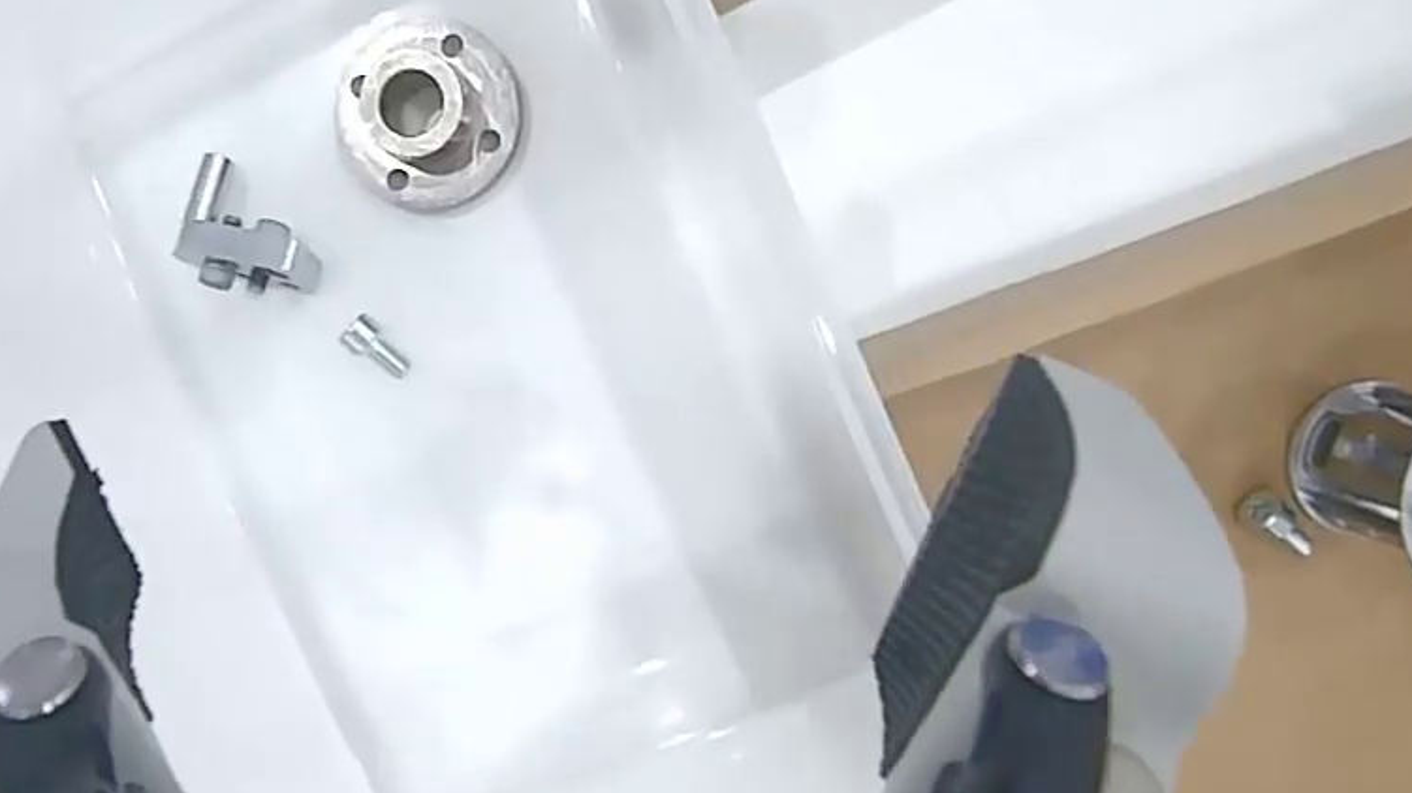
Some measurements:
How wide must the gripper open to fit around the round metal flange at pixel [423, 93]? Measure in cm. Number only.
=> 5.5
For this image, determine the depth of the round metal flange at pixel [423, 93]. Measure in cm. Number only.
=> 26.5
